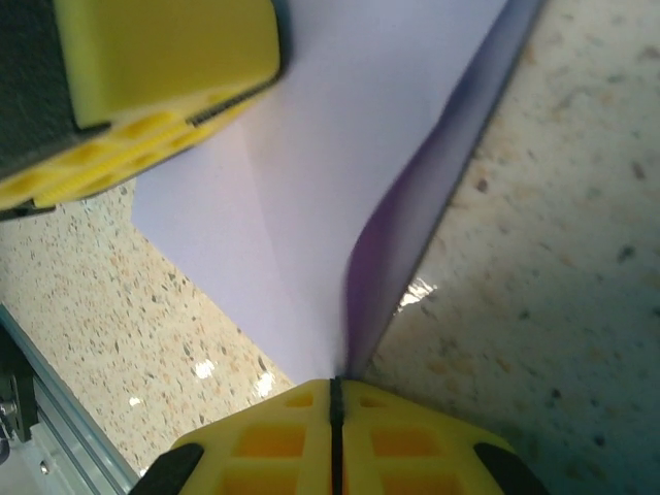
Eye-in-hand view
camera range to the spot at pixel (336, 143): 8 centimeters
the spot at pixel (638, 28)/the spot at pixel (318, 193) closer to camera: the spot at pixel (638, 28)
the spot at pixel (287, 256) observed depth: 10 centimeters
farther target (the spot at pixel (154, 414), the spot at pixel (168, 32)): the spot at pixel (154, 414)
range the spot at pixel (336, 143) to the spot at pixel (168, 32): 4 centimeters
the spot at pixel (261, 337) distance from viewpoint: 11 centimeters
